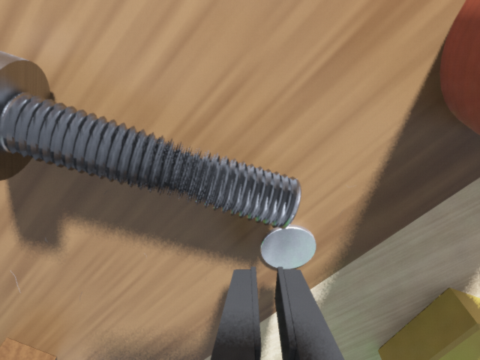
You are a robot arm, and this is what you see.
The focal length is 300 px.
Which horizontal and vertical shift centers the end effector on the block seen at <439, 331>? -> right by 75 mm, down by 33 mm
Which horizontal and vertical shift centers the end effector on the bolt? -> left by 37 mm, up by 53 mm
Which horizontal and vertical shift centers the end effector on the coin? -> right by 9 mm, up by 6 mm
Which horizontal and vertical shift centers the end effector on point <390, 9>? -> right by 29 mm, up by 85 mm
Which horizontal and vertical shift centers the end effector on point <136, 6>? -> left by 35 mm, up by 85 mm
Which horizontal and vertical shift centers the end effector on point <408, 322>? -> right by 71 mm, down by 44 mm
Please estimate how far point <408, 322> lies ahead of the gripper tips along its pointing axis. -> 15 mm
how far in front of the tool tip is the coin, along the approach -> 11 mm
